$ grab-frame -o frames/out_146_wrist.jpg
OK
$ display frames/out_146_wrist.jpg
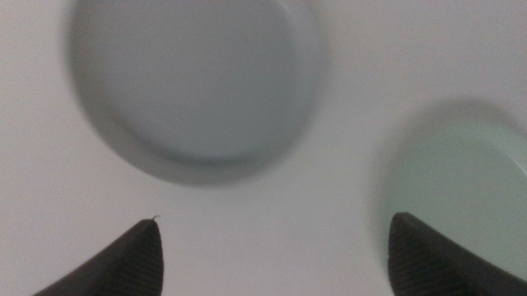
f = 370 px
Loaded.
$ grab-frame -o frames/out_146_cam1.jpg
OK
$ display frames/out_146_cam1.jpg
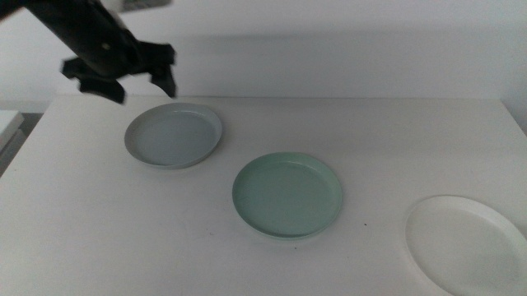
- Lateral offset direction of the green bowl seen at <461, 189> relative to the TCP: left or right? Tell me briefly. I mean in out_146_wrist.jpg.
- The green bowl seen at <461, 189>? right.
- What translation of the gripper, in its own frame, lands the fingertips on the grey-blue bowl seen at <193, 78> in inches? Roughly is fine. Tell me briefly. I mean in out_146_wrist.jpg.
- Approximately 2 inches left, 1 inch up and 7 inches forward.
